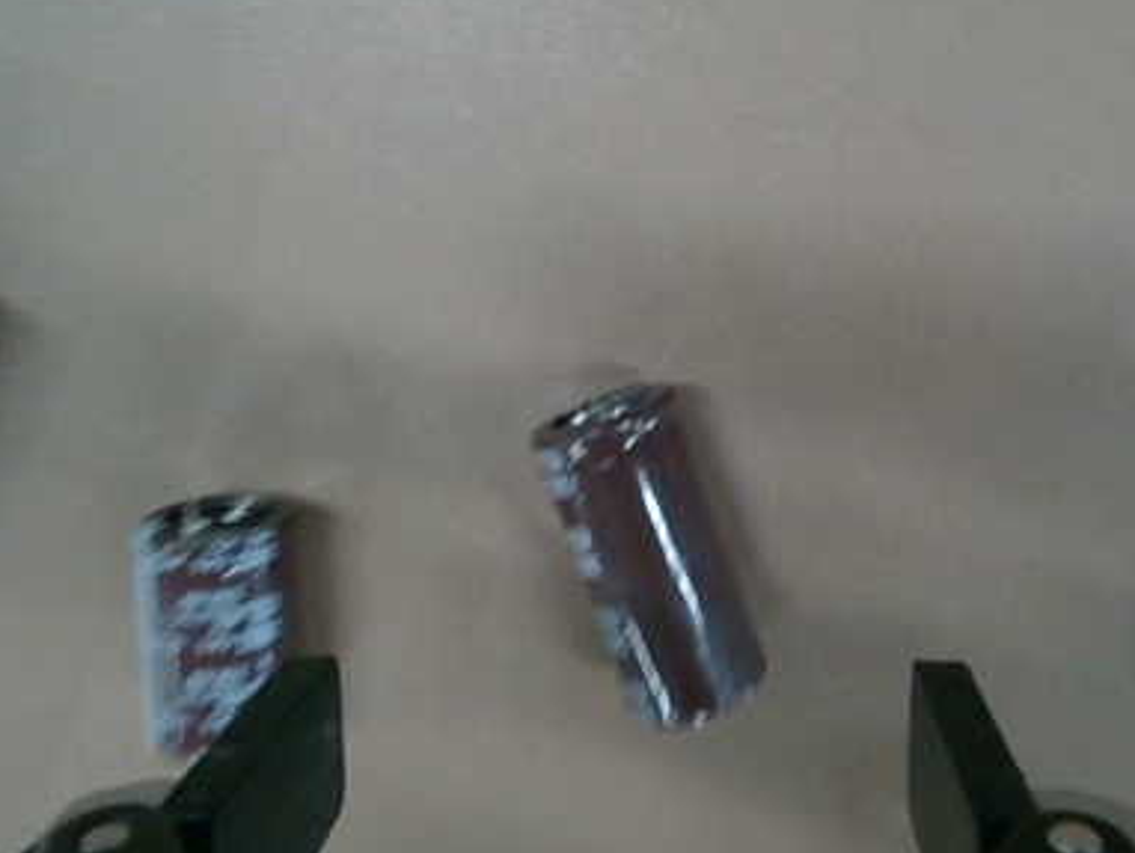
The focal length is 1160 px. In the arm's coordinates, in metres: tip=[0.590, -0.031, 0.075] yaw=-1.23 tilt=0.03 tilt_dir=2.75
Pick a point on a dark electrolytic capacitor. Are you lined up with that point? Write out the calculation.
Dark electrolytic capacitor: at (616, 456)
Where the gripper would land: (648, 593)
Offset right in the picture ≈ -0.006 m
Offset up in the picture ≈ 0.026 m
Picture right, in the arm's axes = (cos(yaw), sin(yaw)) = (cos(-1.23), sin(-1.23)) = (0.334, -0.942)
Picture up, in the arm's axes = (-sin(yaw), cos(yaw)) = (0.942, 0.334)
Move = offset right × picture right + offset up × picture up = -0.006 × (0.334, -0.942) + 0.026 × (0.942, 0.334) = (0.022, 0.014) m
New position = tip + move = (0.590, -0.031) + (0.022, 0.014) = (0.612, -0.017) m
Distance to move = √(0.022² + 0.014²) = 0.026 m
Lined up (within 0.02 m)? 0.026 ≥ 0.02, so no
